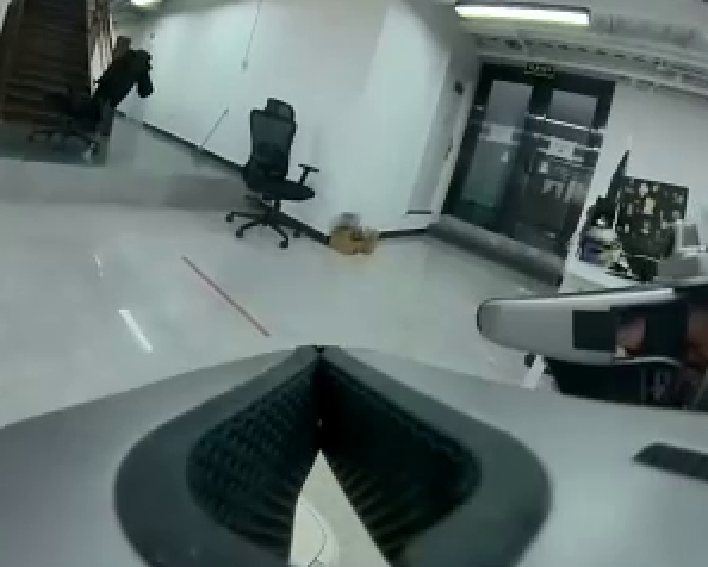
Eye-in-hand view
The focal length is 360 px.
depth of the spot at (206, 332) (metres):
1.57
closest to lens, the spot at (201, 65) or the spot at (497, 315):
spot at (497, 315)
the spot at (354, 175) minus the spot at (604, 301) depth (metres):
2.97
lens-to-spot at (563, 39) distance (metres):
3.09
